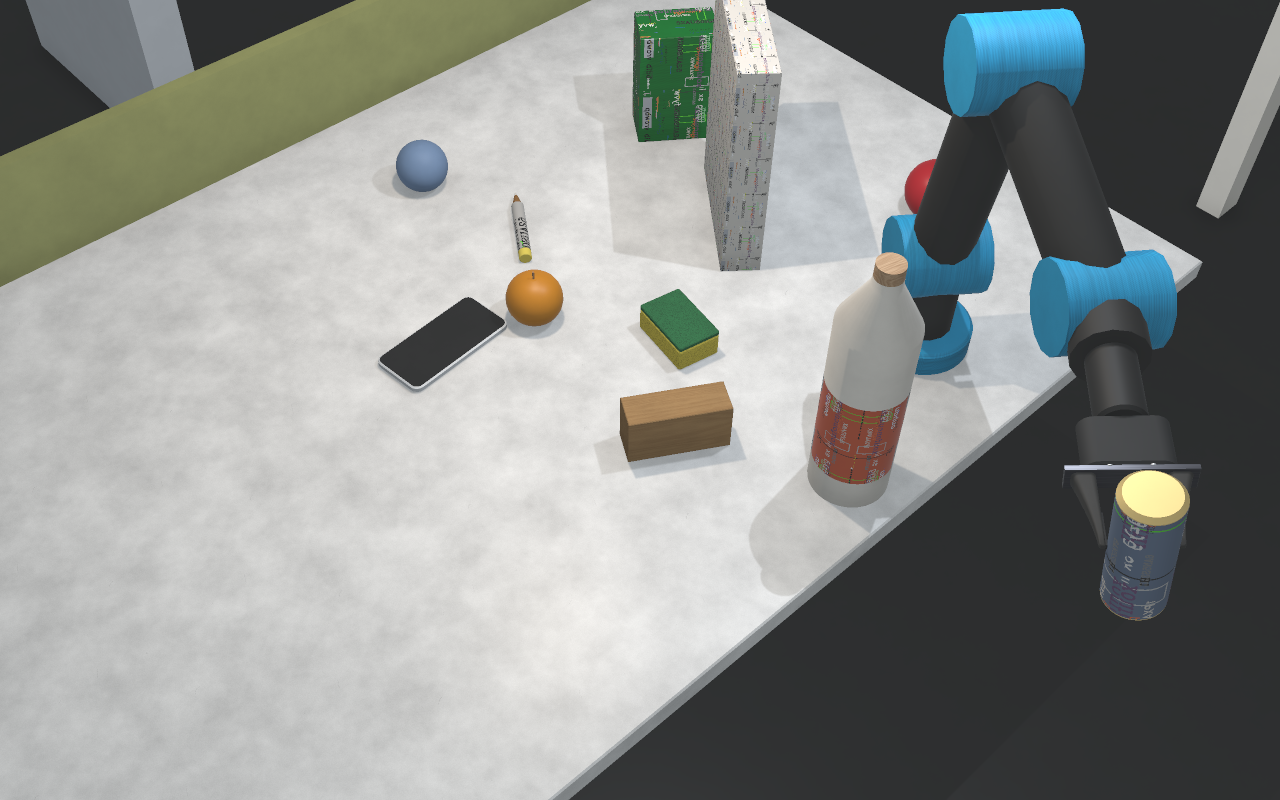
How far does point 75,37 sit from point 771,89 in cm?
200.9

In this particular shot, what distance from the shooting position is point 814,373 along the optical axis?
1612 millimetres

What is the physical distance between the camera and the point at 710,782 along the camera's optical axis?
6.573 ft

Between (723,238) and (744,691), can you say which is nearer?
(723,238)

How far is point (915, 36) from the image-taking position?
3278 mm

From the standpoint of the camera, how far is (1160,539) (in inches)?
41.13

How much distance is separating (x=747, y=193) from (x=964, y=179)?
317 mm

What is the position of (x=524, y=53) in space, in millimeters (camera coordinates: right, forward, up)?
(-168, 2027, 505)

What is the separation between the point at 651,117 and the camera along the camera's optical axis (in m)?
1.864

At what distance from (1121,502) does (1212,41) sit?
2618 mm

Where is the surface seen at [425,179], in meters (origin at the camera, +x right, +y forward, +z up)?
(-0.273, 1.774, 0.281)

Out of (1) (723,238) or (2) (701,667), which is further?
(1) (723,238)

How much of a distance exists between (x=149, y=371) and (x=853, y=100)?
1.018 metres

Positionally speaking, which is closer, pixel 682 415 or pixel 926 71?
pixel 682 415

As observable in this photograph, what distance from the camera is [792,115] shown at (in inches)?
76.38

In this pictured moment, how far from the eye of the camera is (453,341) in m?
1.624

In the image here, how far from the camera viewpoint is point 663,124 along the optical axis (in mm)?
1875
